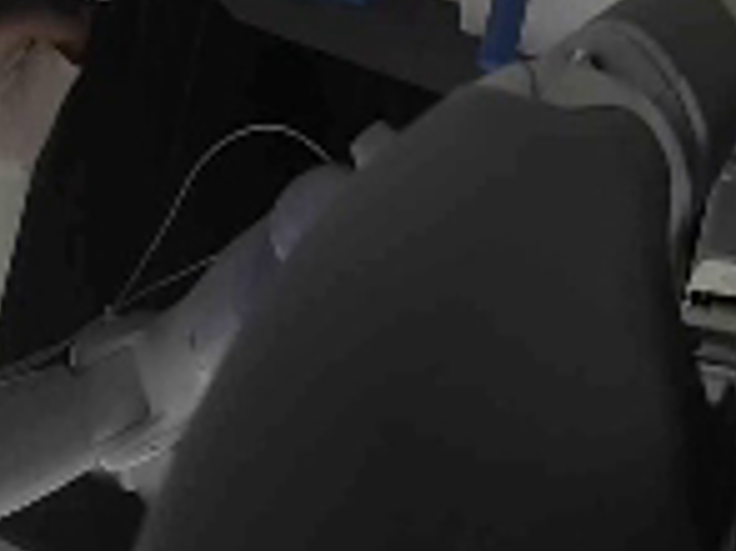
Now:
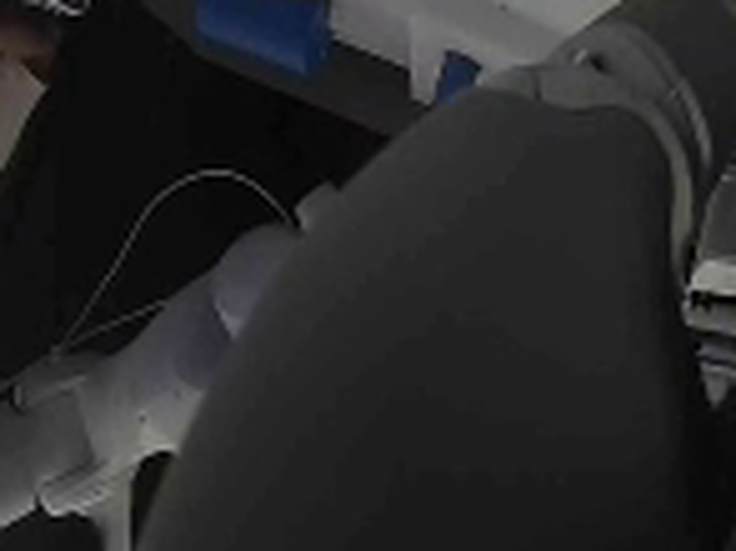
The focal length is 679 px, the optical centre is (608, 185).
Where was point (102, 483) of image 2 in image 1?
[157, 438]
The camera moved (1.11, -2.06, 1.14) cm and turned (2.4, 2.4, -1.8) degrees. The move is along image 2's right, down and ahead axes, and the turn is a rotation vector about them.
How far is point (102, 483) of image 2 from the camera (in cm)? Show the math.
Same point in image 1: (157, 438)
Lens distortion: too large to triangulate
Estimated depth ≈ 47.9 cm
